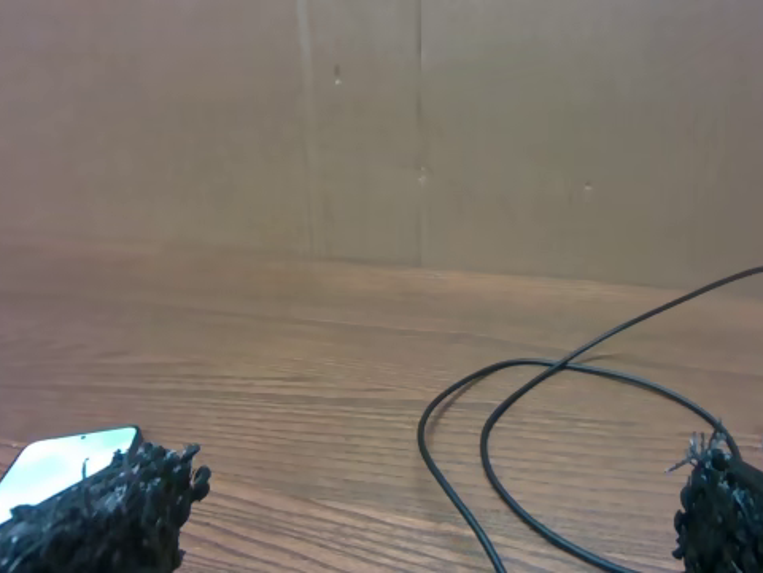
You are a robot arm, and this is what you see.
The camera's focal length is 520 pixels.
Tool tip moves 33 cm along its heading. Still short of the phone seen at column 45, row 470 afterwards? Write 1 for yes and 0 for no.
0

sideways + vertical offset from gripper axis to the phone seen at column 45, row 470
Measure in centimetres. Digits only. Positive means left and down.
[26.2, 18.0]

